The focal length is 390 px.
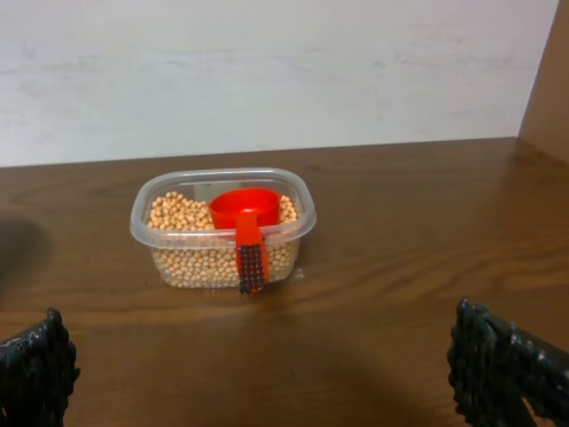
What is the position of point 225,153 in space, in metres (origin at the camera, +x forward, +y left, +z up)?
(0.608, 0.094, 0.095)

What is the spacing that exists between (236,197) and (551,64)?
0.570 meters

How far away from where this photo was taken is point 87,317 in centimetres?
31.0

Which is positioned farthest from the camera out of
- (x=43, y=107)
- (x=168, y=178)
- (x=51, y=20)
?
(x=43, y=107)

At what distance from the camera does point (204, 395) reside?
25.8 cm

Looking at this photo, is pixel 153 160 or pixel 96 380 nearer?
pixel 96 380

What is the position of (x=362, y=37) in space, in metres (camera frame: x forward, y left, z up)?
(0.564, -0.111, 0.255)

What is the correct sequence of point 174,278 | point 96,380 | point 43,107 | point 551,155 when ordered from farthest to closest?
point 551,155 > point 43,107 > point 174,278 > point 96,380

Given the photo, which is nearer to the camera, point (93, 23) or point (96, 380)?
point (96, 380)

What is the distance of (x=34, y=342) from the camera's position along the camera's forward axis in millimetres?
81

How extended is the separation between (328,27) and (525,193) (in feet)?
1.134

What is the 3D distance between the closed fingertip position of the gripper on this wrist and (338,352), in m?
0.218

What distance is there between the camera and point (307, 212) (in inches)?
12.99

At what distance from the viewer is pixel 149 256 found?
15.06 inches

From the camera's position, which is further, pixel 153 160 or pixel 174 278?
pixel 153 160

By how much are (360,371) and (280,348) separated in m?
0.061

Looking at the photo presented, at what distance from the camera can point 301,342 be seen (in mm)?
302

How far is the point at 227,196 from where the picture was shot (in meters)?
0.359

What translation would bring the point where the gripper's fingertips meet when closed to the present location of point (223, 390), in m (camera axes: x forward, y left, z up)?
(0.168, 0.034, -0.088)

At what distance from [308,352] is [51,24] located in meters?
0.503

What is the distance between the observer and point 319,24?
54.2 cm

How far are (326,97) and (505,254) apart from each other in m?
0.331

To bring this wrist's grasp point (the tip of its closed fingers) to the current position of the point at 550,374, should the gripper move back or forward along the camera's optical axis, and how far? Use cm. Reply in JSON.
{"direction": "back", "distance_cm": 2.9}

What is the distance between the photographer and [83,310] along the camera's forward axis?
0.318 meters

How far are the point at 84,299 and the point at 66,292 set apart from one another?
2.3cm

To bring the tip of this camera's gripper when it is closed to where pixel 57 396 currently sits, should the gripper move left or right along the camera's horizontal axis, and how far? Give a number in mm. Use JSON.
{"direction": "left", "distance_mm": 46}

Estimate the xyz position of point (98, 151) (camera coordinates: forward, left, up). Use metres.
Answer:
(0.564, 0.283, 0.095)
